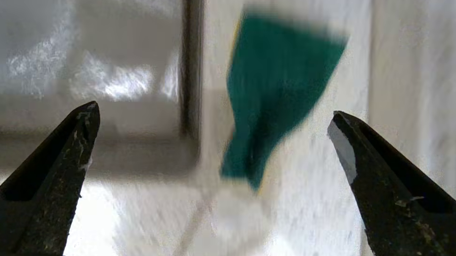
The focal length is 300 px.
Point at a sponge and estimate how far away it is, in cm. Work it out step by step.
Pixel: (277, 94)
Opposite edges: (247, 180), (296, 23)
Size in the image = √((296 - 247)² + (180 - 23)²) = 164 px
Actual size ≈ 10.5 cm
Distance from the camera = focal length × actual size / size in the image = 300 × 10.5 / 164 = 19.2 cm
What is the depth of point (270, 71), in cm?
19.3
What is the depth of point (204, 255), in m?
0.191
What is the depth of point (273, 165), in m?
0.193
